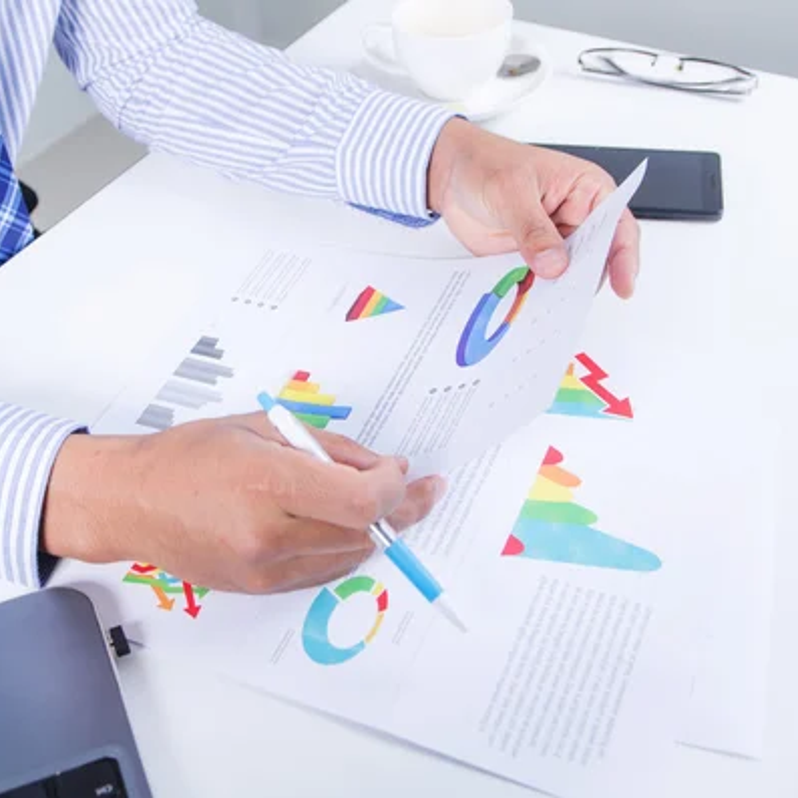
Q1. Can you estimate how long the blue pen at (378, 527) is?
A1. 15.1cm

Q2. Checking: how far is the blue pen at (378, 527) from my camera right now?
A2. 80.8cm

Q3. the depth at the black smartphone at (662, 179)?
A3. 106.0cm

